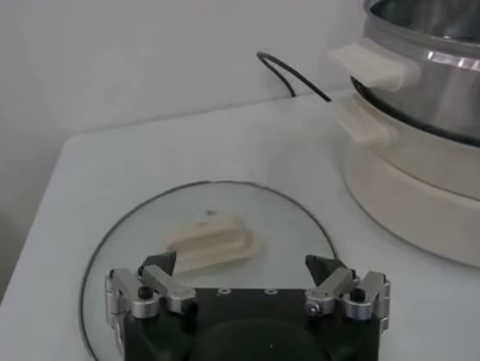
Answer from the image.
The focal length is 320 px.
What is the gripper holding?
The gripper doesn't appear to be holding anything.
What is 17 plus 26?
17 plus 26 is 43.
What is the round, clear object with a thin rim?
It is a glass lid.
To grasp the cream handle near (209, 241), what opening width is needed? (in cm)
Around 5.0 centimetres
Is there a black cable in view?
Yes, a black cable is visible near the wall.
